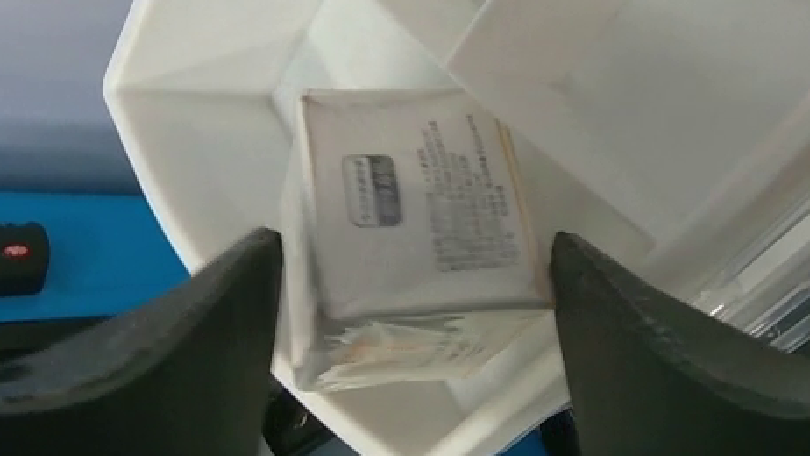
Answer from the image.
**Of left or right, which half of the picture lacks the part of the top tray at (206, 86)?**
Right.

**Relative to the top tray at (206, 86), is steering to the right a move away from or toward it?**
Away from.

